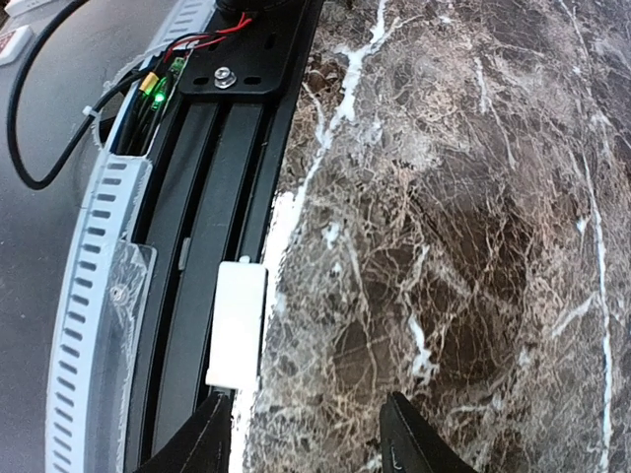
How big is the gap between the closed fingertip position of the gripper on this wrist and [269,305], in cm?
7.0

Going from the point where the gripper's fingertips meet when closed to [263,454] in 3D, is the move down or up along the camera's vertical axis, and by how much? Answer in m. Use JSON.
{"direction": "down", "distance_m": 0.053}

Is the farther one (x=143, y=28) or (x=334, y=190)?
(x=143, y=28)

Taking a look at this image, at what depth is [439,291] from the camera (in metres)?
0.149

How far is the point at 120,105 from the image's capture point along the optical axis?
20.7cm

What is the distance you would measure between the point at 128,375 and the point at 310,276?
0.113 meters

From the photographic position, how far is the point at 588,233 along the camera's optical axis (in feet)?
0.470

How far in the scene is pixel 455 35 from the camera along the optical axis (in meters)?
0.186

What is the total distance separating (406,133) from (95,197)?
0.193 metres

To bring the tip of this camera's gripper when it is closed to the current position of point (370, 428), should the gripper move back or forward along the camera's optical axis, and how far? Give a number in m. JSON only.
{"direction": "forward", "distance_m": 0.044}

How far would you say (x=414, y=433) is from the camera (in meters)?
0.068

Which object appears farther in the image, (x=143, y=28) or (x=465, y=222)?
(x=143, y=28)

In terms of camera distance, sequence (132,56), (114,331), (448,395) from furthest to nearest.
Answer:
(132,56) → (114,331) → (448,395)

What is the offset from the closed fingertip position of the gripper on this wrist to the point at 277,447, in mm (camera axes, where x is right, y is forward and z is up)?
(-14, 47, -49)

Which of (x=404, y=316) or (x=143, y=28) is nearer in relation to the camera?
(x=404, y=316)

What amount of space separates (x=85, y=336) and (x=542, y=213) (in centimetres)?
26.7

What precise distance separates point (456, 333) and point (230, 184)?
0.451ft

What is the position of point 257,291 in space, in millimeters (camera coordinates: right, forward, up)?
(-23, 157, -25)

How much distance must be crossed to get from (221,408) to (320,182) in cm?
11.9

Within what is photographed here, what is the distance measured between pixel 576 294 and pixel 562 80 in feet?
0.477

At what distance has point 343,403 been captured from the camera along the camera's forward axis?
0.467 feet

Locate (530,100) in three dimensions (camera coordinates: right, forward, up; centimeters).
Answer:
(14.1, 16.8, 8.6)

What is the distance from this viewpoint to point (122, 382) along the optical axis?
15.5cm

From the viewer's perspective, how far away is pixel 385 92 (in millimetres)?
180

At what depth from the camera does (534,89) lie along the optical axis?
16.9 cm

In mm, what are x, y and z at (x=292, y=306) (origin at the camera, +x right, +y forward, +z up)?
(-7, 157, -33)

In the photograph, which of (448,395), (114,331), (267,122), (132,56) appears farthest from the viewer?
(132,56)
